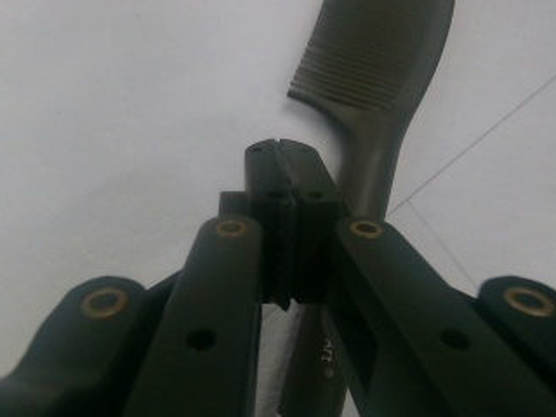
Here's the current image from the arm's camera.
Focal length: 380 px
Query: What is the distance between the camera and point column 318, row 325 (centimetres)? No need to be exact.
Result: 11cm.
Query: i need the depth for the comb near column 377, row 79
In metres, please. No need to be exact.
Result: 0.14m.
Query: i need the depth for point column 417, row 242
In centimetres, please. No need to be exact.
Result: 14cm.
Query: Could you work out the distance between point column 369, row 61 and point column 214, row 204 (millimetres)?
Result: 78mm.
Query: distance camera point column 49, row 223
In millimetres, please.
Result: 122mm.
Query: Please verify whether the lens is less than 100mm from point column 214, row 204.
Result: No.
